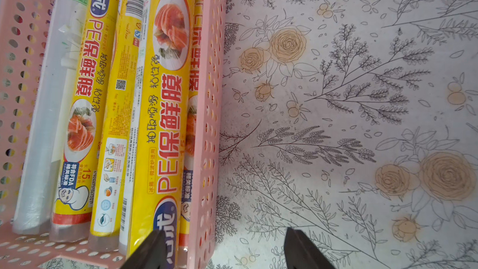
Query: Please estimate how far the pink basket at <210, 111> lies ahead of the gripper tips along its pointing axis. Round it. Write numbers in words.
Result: ten centimetres
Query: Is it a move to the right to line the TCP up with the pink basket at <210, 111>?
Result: no
